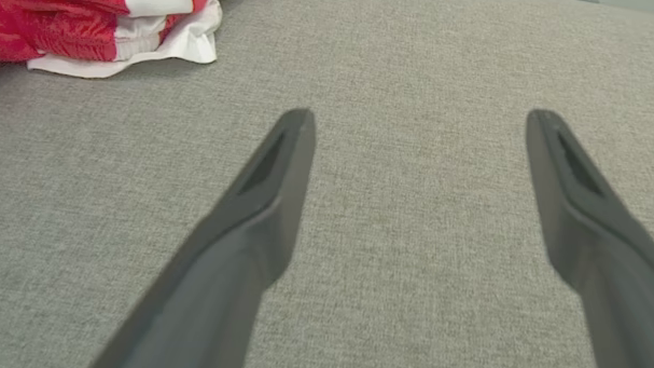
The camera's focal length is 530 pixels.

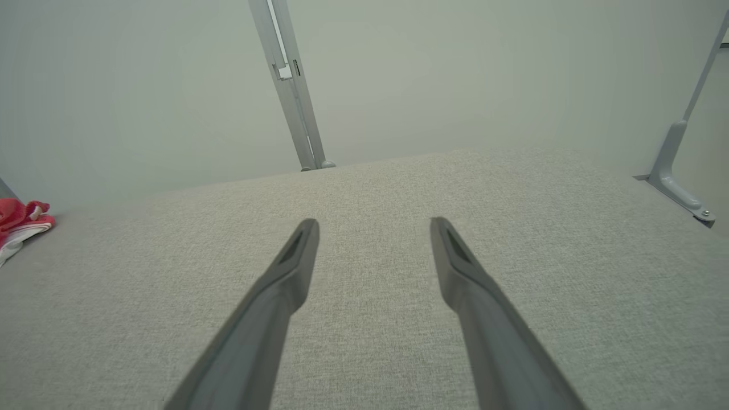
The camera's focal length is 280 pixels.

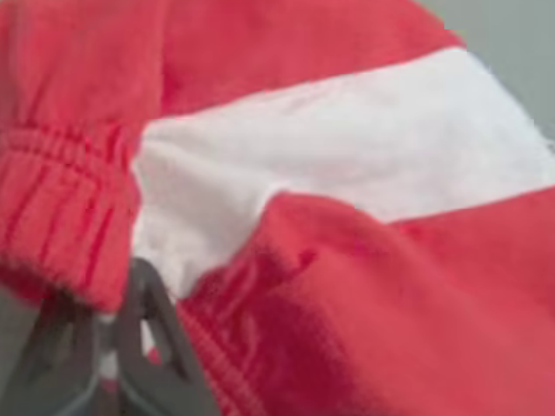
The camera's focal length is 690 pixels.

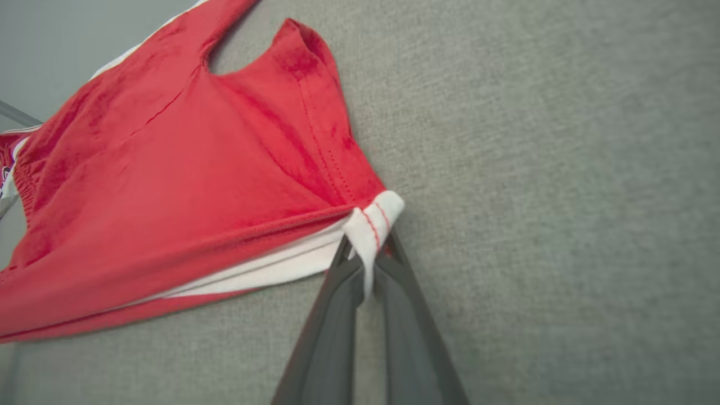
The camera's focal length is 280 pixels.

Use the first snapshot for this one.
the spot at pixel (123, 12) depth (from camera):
26.0 cm.
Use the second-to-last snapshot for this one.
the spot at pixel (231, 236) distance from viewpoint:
12.9 cm.
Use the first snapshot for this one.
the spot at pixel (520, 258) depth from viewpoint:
21.6 cm.
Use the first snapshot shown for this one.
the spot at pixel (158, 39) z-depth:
28.2 cm.
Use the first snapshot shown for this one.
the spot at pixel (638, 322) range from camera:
6.7 cm.
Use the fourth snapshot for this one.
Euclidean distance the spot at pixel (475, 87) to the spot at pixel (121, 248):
19.4 cm.
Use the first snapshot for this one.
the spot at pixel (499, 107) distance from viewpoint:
27.3 cm.
